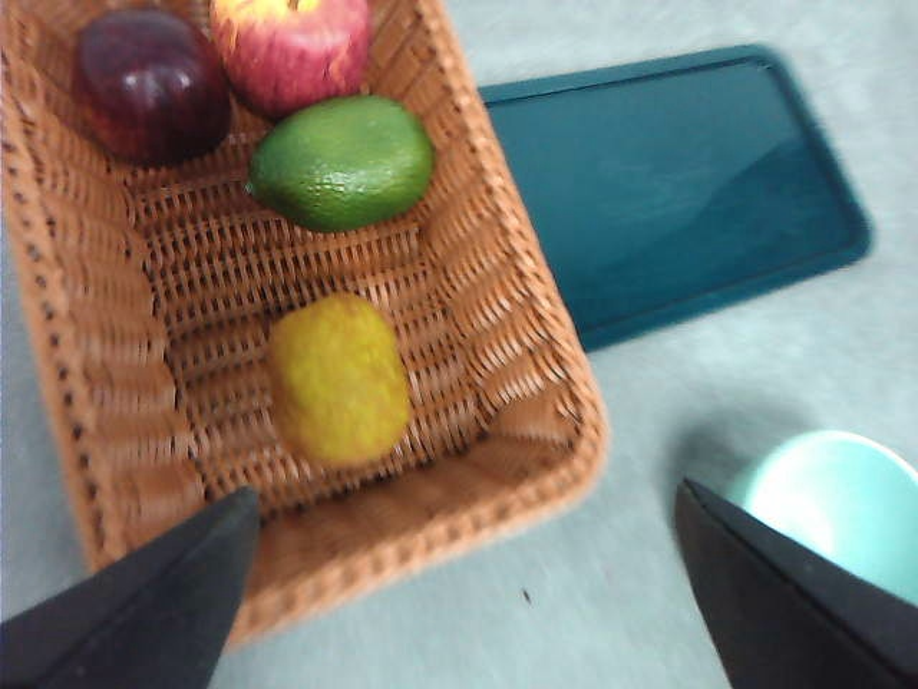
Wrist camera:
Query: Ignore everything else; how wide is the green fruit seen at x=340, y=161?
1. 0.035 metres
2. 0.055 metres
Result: 2.
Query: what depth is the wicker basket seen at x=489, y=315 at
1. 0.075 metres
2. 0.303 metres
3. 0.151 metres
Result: 2.
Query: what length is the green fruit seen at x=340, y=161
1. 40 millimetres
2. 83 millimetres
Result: 2.
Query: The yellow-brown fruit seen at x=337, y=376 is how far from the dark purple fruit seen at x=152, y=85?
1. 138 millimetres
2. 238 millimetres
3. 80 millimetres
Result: 1.
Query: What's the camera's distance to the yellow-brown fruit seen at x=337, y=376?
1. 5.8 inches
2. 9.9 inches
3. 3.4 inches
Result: 2.
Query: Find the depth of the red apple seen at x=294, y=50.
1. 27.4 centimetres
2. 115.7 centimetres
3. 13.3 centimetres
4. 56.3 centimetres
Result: 1.
